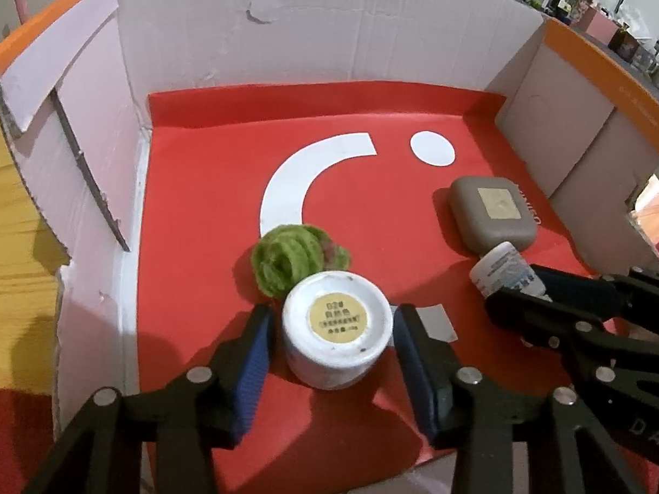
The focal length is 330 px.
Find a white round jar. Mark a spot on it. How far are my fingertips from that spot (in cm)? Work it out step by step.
Where the fingertips would meet: pixel (333, 314), depth ≈ 13.1 cm
White round jar: pixel (336, 329), depth ≈ 10.2 cm
Ahead = object depth - fingertip depth = 10.2 - 13.1 = -2.9 cm
Right of the fingertips ≈ 0.1 cm
Down from the fingertips ≈ -0.3 cm
Total distance = √(ahead² + right² + down²) = √((-2.9)² + 0.1² + (-0.3)²) = 2.9 cm
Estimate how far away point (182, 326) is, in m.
0.121
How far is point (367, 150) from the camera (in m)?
0.200
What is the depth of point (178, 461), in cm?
4.8
